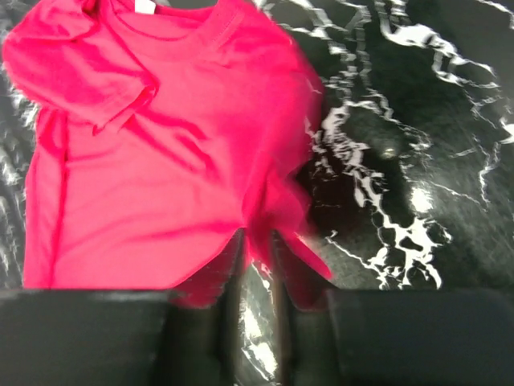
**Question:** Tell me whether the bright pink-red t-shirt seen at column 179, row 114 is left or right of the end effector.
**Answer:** Left.

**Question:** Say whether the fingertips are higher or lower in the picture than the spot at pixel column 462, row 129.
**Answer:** In the picture, the fingertips appear lower than the spot at pixel column 462, row 129.

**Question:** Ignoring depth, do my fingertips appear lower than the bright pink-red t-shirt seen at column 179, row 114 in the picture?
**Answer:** Yes.

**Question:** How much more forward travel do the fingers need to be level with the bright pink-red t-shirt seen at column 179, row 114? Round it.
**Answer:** Looks like 7 inches.

